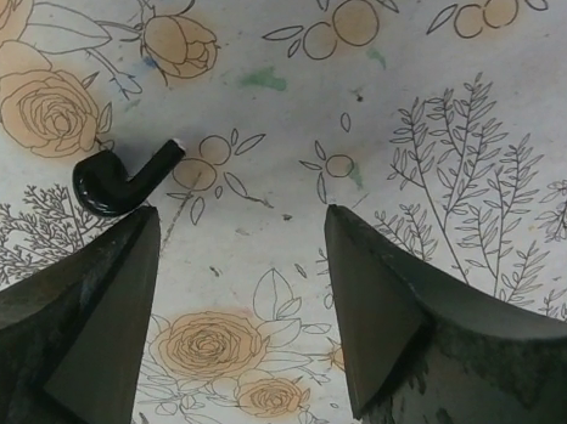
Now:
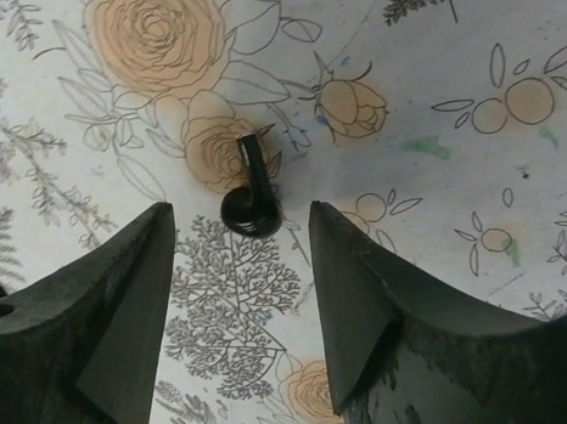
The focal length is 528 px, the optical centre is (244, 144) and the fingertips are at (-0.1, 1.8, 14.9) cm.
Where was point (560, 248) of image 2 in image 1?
[396, 165]
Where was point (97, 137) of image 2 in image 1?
out of view
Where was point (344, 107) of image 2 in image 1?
[173, 45]
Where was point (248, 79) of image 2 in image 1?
[60, 23]
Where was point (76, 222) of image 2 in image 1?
out of view
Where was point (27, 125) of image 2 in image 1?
out of view
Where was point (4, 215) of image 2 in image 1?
out of view
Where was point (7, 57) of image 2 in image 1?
out of view
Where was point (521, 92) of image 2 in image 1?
[347, 14]
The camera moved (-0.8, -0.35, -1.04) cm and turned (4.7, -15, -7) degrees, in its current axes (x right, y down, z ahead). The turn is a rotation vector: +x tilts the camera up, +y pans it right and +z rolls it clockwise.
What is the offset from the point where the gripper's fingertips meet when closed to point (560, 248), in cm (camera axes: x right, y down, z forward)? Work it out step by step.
Same point in image 1: (396, 165)
Lens distortion: small
Without the rotation = (396, 165) rotated by (-4.7, 15, 7) degrees = (557, 244)
Parallax in y = 244 - 248 = -4 px, too small to triangulate
Estimated depth ≈ 14.7 cm
Right of the camera = (x - centre x) * depth / focal length = (560 - 244) * 14.7 / 528 = 8.8 cm
Down from the camera = (y - centre y) * depth / focal length = (248 - 144) * 14.7 / 528 = 2.9 cm
From the fingertips = (right, down, depth) - fingertips = (8.8, 2.9, 14.7) - (-0.1, 1.8, 14.9) = (8.9, 1.1, -0.2) cm
Is that point where the fingertips would close? no
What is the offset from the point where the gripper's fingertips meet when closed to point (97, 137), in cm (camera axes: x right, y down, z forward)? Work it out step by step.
Same point in image 1: out of view, so can't triangulate
Estimated depth ≈ 16.6 cm
Right of the camera = (x - centre x) * depth / focal length = (97 - 244) * 16.6 / 528 = -4.6 cm
Down from the camera = (y - centre y) * depth / focal length = (137 - 144) * 16.6 / 528 = -0.2 cm
From the fingertips = (right, down, depth) - fingertips = (-4.6, -0.2, 16.6) - (-0.1, 1.8, 14.9) = (-4.5, -2.0, 1.7) cm
Is that point where the fingertips would close? no
